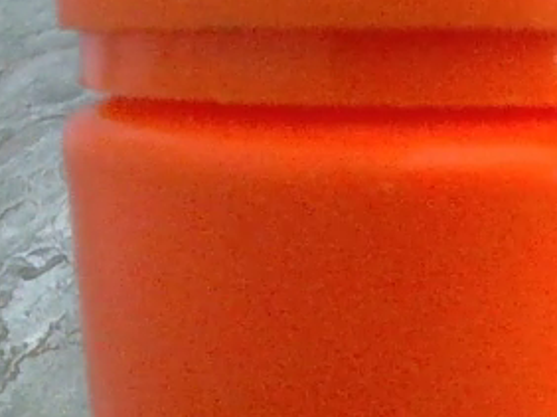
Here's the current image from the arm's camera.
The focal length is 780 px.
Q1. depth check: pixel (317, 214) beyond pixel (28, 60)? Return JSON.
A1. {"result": false}

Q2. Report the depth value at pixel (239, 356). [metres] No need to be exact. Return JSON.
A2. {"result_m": 0.05}

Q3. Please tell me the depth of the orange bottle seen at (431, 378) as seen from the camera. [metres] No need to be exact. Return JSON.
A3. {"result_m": 0.04}

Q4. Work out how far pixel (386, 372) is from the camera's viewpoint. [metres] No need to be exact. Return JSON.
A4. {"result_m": 0.05}

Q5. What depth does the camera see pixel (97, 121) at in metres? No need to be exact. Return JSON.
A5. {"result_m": 0.05}

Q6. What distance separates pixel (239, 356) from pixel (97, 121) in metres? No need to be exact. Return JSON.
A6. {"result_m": 0.02}

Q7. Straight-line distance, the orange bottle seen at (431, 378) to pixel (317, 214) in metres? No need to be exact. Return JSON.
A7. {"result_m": 0.01}

